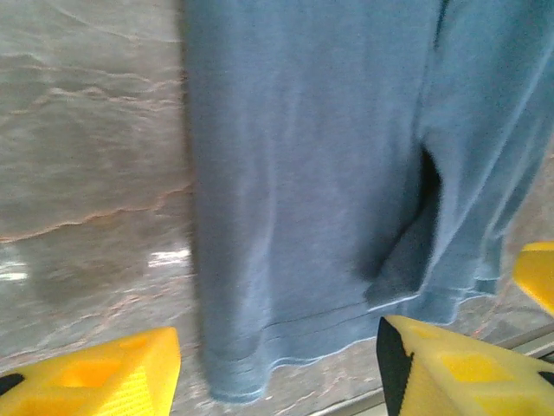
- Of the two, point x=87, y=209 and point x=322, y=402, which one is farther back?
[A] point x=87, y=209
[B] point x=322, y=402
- [B]
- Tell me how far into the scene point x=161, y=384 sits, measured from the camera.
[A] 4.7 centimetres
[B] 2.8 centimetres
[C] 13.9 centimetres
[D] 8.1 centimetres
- [D]
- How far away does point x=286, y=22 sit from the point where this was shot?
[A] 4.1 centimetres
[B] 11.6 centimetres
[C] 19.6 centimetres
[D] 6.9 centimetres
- [B]
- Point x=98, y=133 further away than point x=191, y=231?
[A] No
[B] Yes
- [A]
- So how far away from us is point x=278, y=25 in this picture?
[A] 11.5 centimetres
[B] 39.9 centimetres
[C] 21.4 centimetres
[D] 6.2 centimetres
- [A]
